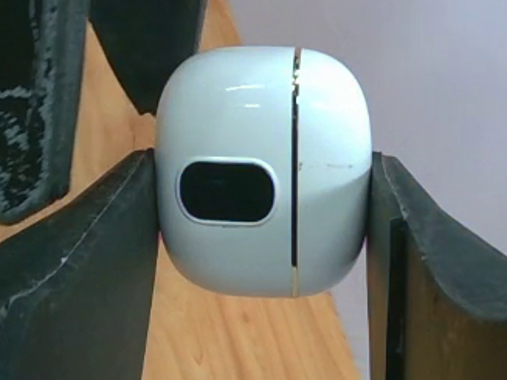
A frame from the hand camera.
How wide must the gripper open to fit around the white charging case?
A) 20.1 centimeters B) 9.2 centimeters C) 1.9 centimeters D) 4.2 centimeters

D

